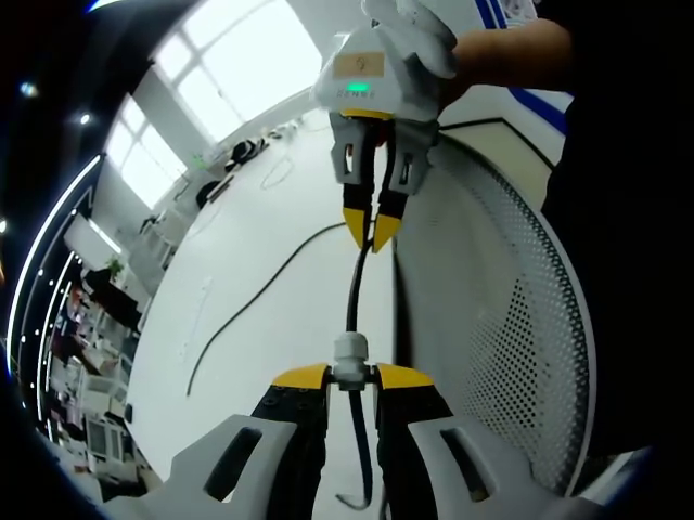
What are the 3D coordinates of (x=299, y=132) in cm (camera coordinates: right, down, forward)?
(-30.6, -77.7, 120.2)

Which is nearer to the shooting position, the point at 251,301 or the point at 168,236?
the point at 251,301

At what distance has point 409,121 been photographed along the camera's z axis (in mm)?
133

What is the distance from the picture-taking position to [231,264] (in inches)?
24.81

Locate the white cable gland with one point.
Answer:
[350,361]

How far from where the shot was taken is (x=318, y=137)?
3.247ft

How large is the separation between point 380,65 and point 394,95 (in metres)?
0.018

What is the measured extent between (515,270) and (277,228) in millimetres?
612

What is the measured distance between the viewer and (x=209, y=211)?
1.091 meters

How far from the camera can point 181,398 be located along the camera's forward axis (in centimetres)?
40.6

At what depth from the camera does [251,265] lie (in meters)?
0.578

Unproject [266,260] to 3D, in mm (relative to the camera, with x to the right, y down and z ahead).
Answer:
(-216, -3, 560)

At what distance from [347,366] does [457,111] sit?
252.4 cm

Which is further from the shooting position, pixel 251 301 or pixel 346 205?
pixel 251 301

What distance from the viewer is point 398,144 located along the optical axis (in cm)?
14.8

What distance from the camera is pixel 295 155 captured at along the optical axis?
955 millimetres

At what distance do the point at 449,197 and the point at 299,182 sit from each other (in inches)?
25.70
